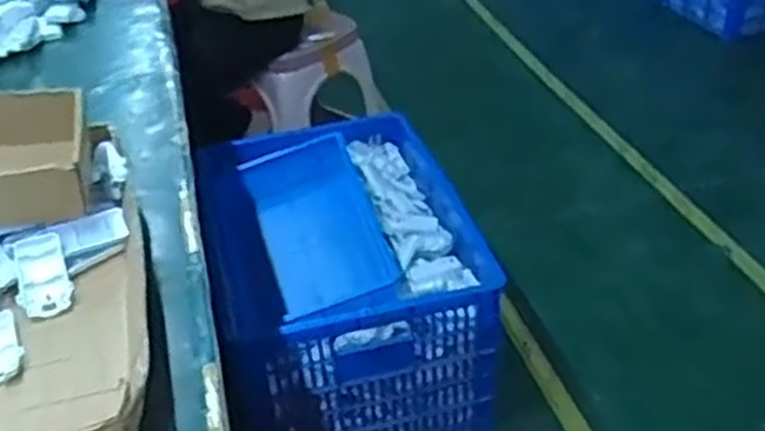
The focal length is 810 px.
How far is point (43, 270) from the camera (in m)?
0.82
